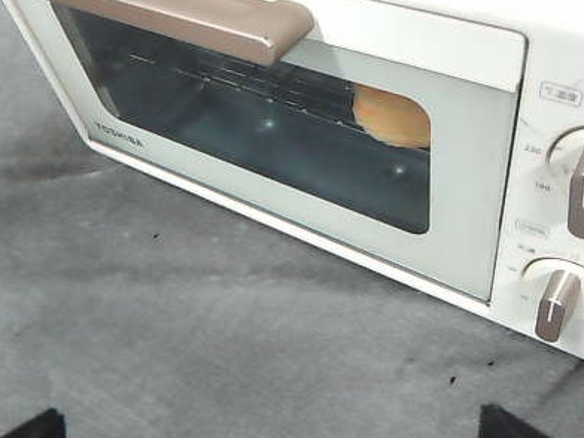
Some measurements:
From the camera's viewpoint, the closer of the spot at x=164, y=355 and the spot at x=119, y=175 is the spot at x=164, y=355.
The spot at x=198, y=414 is at a depth of 37.0 centimeters.
Of the spot at x=550, y=215 and the spot at x=136, y=152, the more remote from the camera is the spot at x=136, y=152.
Between the spot at x=119, y=175 and the spot at x=136, y=152, the distance is 4.4 centimeters.
The z-distance from the camera to the spot at x=565, y=125 is 23.4 centimeters.
The z-distance from the camera to the spot at x=501, y=43 is 22.6 centimeters.
